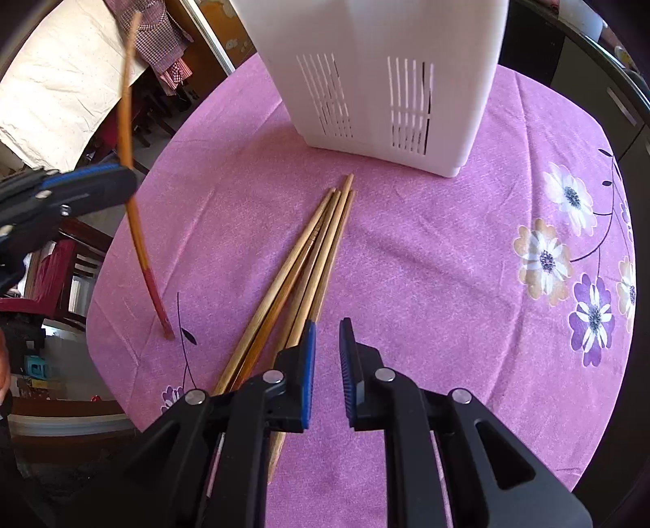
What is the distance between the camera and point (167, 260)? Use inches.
It's about 8.1 in away.
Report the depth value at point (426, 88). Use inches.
3.8 in, roughly.
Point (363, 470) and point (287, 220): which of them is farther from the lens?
Looks like point (287, 220).
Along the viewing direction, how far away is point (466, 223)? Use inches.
Maybe 6.0 in.
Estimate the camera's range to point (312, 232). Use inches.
It's 6.8 in away.
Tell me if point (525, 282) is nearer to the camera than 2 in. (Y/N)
N
